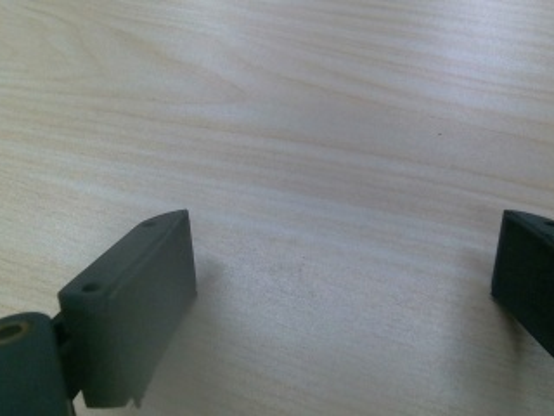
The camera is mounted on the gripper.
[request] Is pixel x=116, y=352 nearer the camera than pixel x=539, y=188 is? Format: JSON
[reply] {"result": true}
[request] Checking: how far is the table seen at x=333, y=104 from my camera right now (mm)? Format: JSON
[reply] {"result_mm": 132}
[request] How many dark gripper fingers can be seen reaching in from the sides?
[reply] Two
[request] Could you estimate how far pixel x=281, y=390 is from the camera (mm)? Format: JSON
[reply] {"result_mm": 92}
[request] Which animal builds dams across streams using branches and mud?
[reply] The beaver
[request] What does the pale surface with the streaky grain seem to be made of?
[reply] It seems to be made of wood or a wood-look laminate.
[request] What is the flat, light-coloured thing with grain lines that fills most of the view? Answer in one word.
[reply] Table
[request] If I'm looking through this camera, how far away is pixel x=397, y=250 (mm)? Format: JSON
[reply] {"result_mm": 106}
